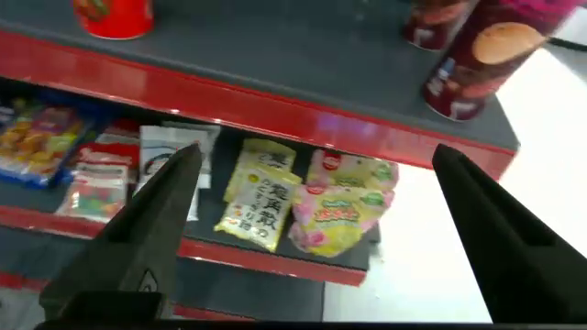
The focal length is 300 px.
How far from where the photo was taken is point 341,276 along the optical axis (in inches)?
25.48

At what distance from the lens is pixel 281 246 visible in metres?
0.629

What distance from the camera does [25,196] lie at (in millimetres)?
589

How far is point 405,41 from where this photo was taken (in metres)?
0.388

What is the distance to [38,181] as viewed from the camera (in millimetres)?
588

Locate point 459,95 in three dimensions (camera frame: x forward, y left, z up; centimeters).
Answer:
(27.9, -15.5, 6.7)

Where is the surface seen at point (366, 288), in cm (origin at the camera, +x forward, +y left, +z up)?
(109.7, -26.7, -44.2)

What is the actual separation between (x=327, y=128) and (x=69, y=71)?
0.239m

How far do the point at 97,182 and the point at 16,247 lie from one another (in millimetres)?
554

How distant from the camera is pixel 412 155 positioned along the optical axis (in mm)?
299

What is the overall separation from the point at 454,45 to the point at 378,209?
32.2 cm

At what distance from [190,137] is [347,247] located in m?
0.422

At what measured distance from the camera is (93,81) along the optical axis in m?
0.271

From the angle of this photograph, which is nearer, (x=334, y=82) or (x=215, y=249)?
(x=334, y=82)

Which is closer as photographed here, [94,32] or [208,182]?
[94,32]

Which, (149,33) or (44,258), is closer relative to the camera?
(149,33)

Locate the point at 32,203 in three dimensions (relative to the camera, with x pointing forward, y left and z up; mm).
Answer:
(585, 509, -71)

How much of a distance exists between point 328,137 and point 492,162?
167 mm

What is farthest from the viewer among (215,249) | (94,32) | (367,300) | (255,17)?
(367,300)

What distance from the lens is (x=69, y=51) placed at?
259 mm

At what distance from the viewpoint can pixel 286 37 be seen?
341 millimetres

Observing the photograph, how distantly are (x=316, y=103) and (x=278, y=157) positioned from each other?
0.469m

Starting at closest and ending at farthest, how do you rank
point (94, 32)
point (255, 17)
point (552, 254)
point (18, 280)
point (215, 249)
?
point (552, 254) < point (94, 32) < point (255, 17) < point (215, 249) < point (18, 280)
